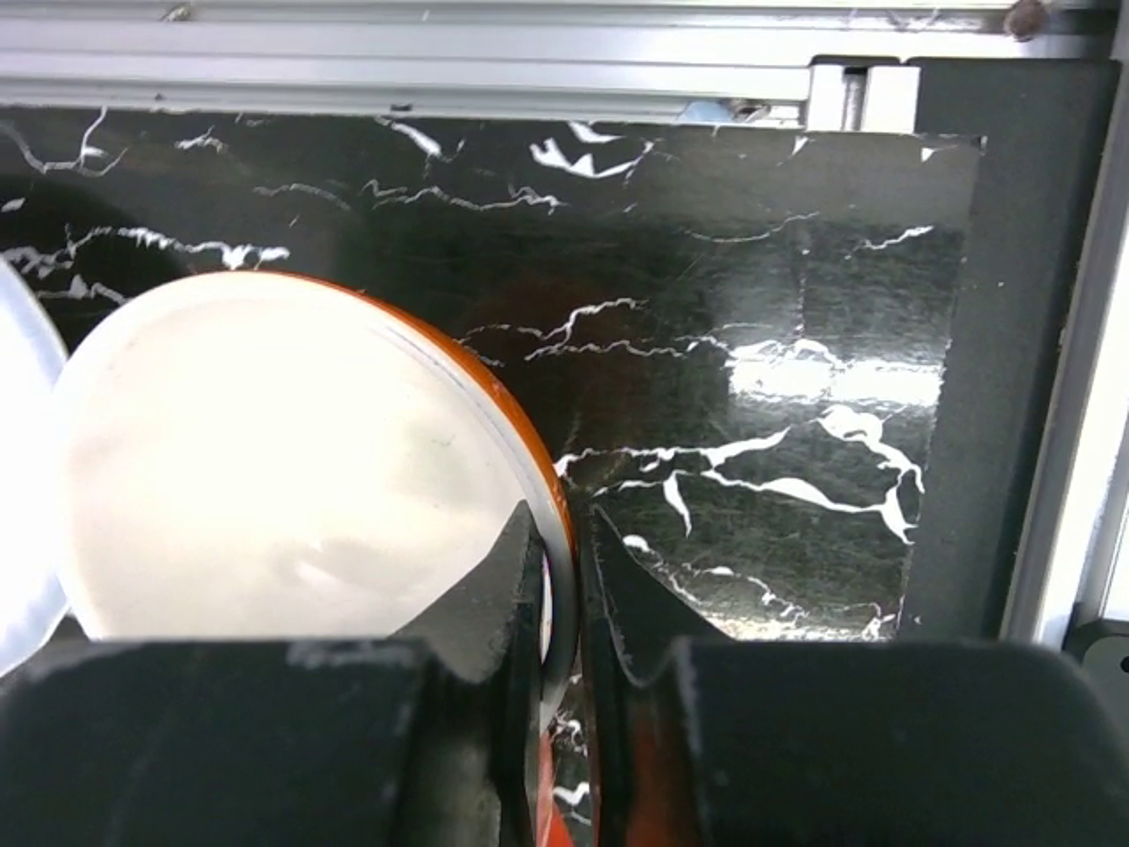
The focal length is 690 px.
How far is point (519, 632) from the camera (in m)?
0.084
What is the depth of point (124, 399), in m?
0.149
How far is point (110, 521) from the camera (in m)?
0.158
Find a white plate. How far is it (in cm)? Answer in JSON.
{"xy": [272, 436], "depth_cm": 16.9}
